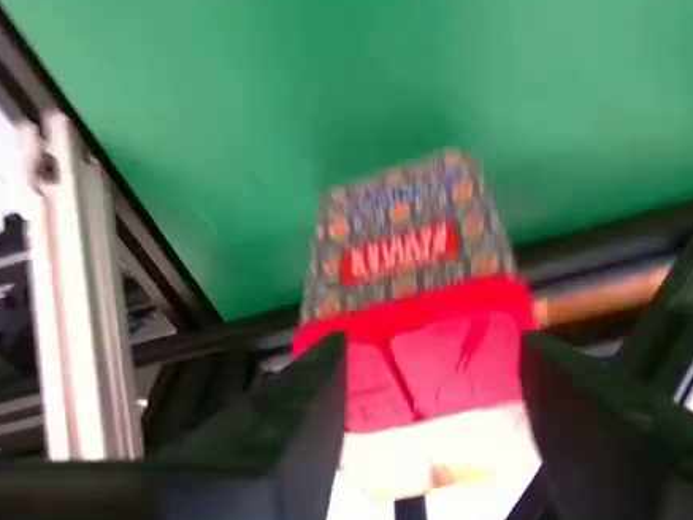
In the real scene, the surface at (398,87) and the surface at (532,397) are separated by 13.0 cm, point to point.
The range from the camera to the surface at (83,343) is 19.1 cm.
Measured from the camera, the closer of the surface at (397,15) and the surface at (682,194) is the surface at (397,15).
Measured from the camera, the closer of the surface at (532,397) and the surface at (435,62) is the surface at (532,397).
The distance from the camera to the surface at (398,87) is 19.2 cm.
